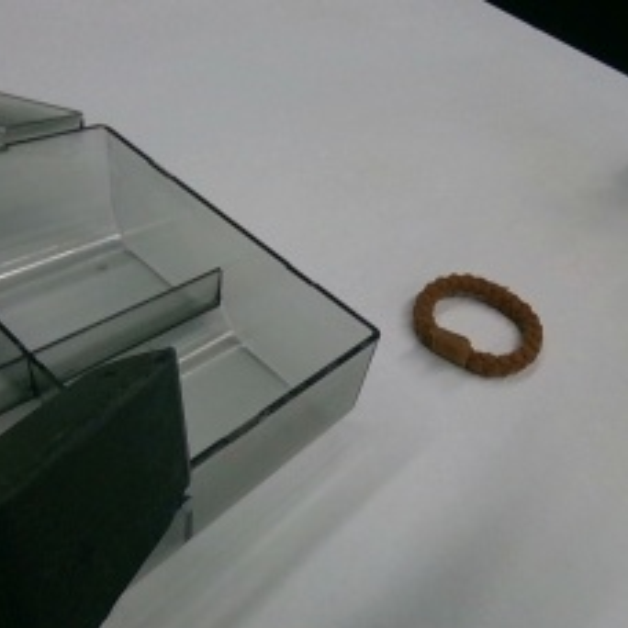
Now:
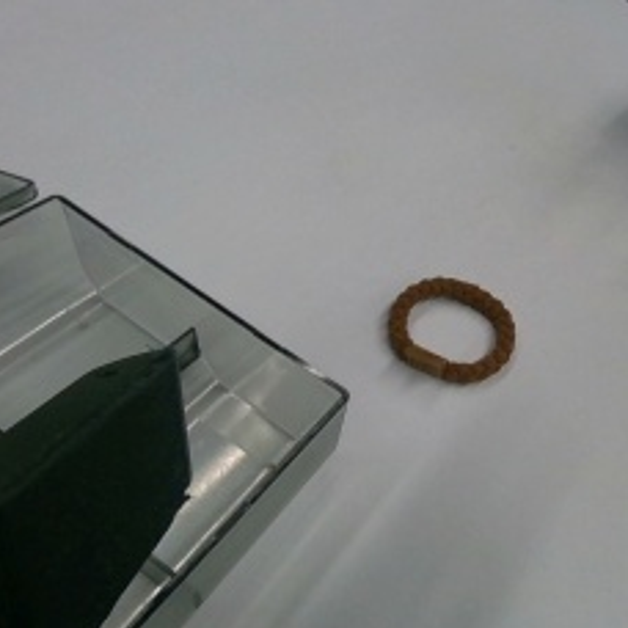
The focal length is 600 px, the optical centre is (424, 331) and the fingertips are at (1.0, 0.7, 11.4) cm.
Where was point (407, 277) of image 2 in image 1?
[435, 271]
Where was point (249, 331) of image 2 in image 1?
[281, 265]
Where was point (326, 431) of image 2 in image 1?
[350, 366]
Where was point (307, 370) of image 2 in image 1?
[337, 304]
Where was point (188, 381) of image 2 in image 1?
[201, 331]
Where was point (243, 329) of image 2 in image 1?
[276, 262]
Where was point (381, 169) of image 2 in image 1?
[414, 179]
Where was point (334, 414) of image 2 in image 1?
[362, 349]
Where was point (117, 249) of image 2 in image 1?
[154, 180]
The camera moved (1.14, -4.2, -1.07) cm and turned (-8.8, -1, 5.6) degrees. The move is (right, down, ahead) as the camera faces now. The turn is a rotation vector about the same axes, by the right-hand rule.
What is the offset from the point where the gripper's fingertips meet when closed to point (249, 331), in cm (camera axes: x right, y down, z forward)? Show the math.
Match in image 1: (281, 265)
Lens distortion: small
Corrected for the turn = (281, 265) rotated by (8.8, 1, -5.6) degrees = (278, 184)
Disparity in y = 184 - 331 = -147 px
Pixels from centre = 184 - 331 = -147 px
Depth = (focal length * move down - pixels from centre * move ahead) / disparity = (600 * (-4.2) - (-147) * (-1.07)) / (-147) = (-2520 - 157.29) / (-147) = -2677.29 / (-147) = 18.2 cm
Right of the camera = (x - centre x) * depth / focal length = (249 - 424) * 18.2 / 600 = -5.3 cm
Down from the camera = (y - centre y) * depth / focal length = (331 - 331) * 18.2 / 600 = 0.0 cm
Offset = (right, down, depth) - fingertips = (-5.3, 0.0, 18.2) - (1.0, 0.7, 11.4) = (-6.3, -0.7, 6.8) cm
Between the fingers? no
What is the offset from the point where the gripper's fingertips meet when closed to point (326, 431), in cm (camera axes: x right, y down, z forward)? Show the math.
Match in image 1: (350, 366)
Lens distortion: small
Corrected for the turn = (350, 366) rotated by (8.8, 1, -5.6) degrees = (360, 280)
Disparity in y = 280 - 431 = -151 px
Pixels from centre = 280 - 331 = -51 px
Depth = (focal length * move down - pixels from centre * move ahead) / disparity = (600 * (-4.2) - (-51) * (-1.07)) / (-151) = (-2520 - 54.57) / (-151) = -2574.57 / (-151) = 17.1 cm
Right of the camera = (x - centre x) * depth / focal length = (326 - 424) * 17.1 / 600 = -2.8 cm
Down from the camera = (y - centre y) * depth / focal length = (431 - 331) * 17.1 / 600 = 2.9 cm
Offset = (right, down, depth) - fingertips = (-2.8, 2.9, 17.1) - (1.0, 0.7, 11.4) = (-3.8, 2.2, 5.7) cm
Between the fingers? no
